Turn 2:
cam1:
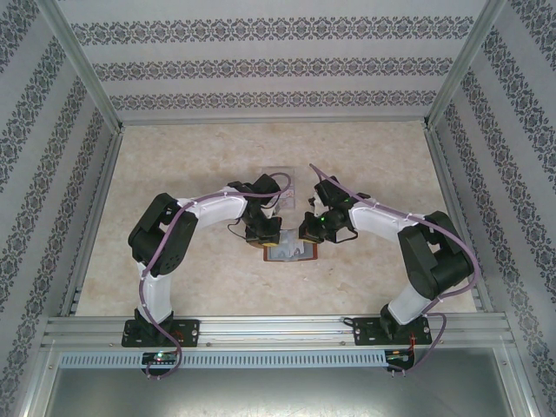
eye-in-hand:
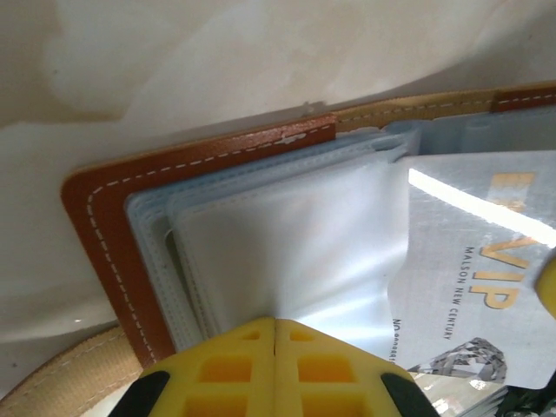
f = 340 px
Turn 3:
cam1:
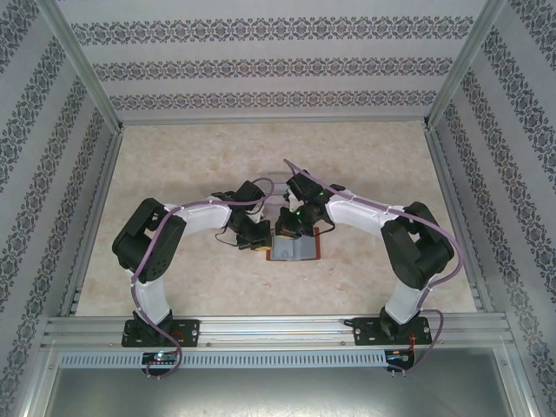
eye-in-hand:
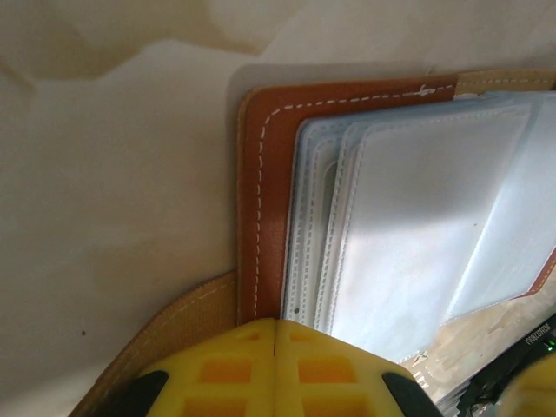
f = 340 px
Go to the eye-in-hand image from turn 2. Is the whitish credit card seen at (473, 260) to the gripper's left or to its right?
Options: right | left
right
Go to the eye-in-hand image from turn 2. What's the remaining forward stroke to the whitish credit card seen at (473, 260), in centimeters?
0.6 centimeters
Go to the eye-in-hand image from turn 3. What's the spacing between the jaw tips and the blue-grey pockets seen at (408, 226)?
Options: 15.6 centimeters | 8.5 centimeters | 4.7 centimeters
4.7 centimeters
